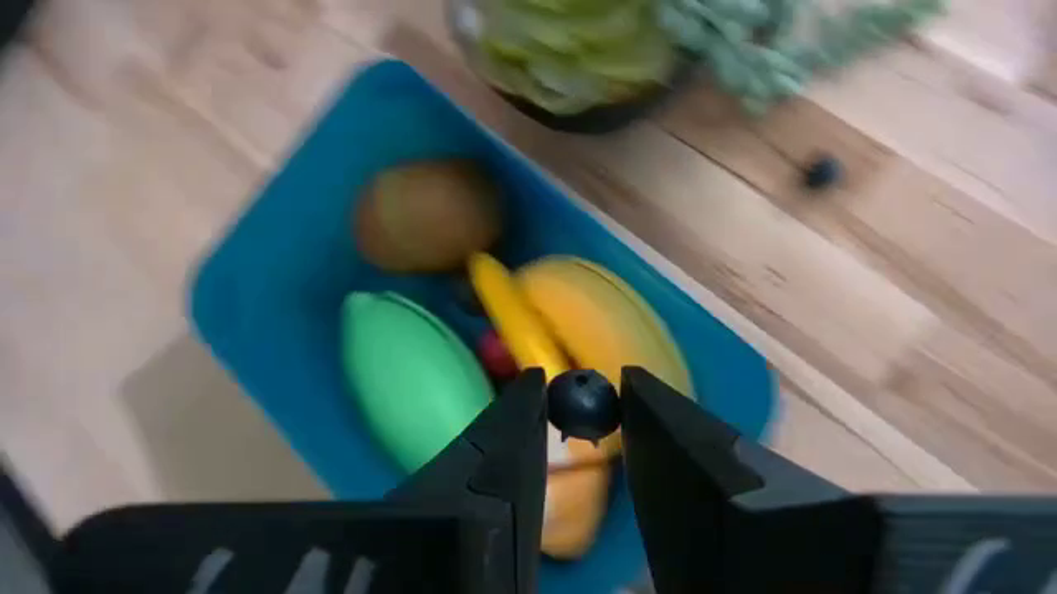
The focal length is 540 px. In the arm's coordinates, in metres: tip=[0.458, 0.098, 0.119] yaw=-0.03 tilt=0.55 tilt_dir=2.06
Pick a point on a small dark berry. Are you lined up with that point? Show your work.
Small dark berry: at (582, 401)
Spot straight below the gripper: (591, 389)
Offset right in the image: about 0.000 m
Offset up in the image: about -0.002 m
Image right, in the arm's axes = (cos(yaw), sin(yaw)) = (cos(-0.03), sin(-0.03)) = (1.000, -0.030)
Image up, in the arm's axes = (-sin(yaw), cos(yaw)) = (0.030, 1.000)
Move = offset right * image right + offset up * image up = 0.000 * (1.000, -0.030) + (-0.002) * (0.030, 1.000) = (0.000, -0.002) m
New position = tip + move = (0.458, 0.098) + (0.000, -0.002) = (0.458, 0.096) m
Distance to move = sqrt(0.000^2 + (-0.002)^2) = 0.002 m
Lined up (within 0.02 m)? 0.002 < 0.02, so yes
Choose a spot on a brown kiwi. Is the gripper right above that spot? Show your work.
Brown kiwi: at (426, 210)
Spot straight below the gripper: (591, 389)
Offset right in the image: about -0.076 m
Offset up in the image: about 0.061 m
Image right, in the arm's axes = (cos(yaw), sin(yaw)) = (cos(-0.03), sin(-0.03)) = (1.000, -0.030)
Image up, in the arm's axes = (-sin(yaw), cos(yaw)) = (0.030, 1.000)
Move = offset right * image right + offset up * image up = -0.076 * (1.000, -0.030) + 0.061 * (0.030, 1.000) = (-0.074, 0.063) m
New position = tip + move = (0.458, 0.098) + (-0.074, 0.063) = (0.384, 0.161) m
Distance to move = sqrt((-0.074)^2 + 0.063^2) = 0.097 m
Lined up (within 0.02 m)? 0.097 >= 0.02, so no
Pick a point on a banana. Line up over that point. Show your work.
Banana: at (527, 337)
Spot straight below the gripper: (591, 389)
Offset right in the image: about -0.040 m
Offset up in the image: about 0.014 m
Image right, in the arm's axes = (cos(yaw), sin(yaw)) = (cos(-0.03), sin(-0.03)) = (1.000, -0.030)
Image up, in the arm's axes = (-sin(yaw), cos(yaw)) = (0.030, 1.000)
Move = offset right * image right + offset up * image up = -0.040 * (1.000, -0.030) + 0.014 * (0.030, 1.000) = (-0.040, 0.015) m
New position = tip + move = (0.458, 0.098) + (-0.040, 0.015) = (0.418, 0.113) m
Distance to move = sqrt((-0.040)^2 + 0.015^2) = 0.043 m
Lined up before the move (within 0.02 m)? 0.043 >= 0.02, so no
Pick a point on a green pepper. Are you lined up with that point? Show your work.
Green pepper: at (407, 383)
Spot straight below the gripper: (591, 389)
Offset right in the image: about -0.084 m
Offset up in the image: about -0.004 m
Image right, in the arm's axes = (cos(yaw), sin(yaw)) = (cos(-0.03), sin(-0.03)) = (1.000, -0.030)
Image up, in the arm's axes = (-sin(yaw), cos(yaw)) = (0.030, 1.000)
Move = offset right * image right + offset up * image up = -0.084 * (1.000, -0.030) + (-0.004) * (0.030, 1.000) = (-0.084, -0.001) m
New position = tip + move = (0.458, 0.098) + (-0.084, -0.001) = (0.374, 0.097) m
Distance to move = sqrt((-0.084)^2 + (-0.001)^2) = 0.084 m
Lined up (within 0.02 m)? 0.084 >= 0.02, so no
